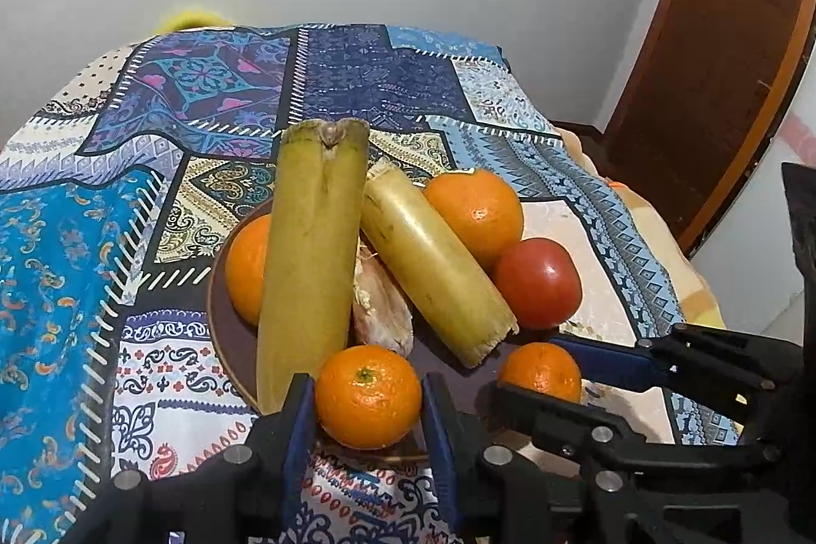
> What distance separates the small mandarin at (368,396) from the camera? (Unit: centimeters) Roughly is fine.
Around 10 centimeters.
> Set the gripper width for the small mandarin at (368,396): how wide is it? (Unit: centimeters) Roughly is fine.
Around 3 centimeters.
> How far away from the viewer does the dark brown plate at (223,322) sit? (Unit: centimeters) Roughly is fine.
Around 17 centimeters.
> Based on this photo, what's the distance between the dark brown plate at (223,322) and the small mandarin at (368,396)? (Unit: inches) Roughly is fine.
Around 4 inches.
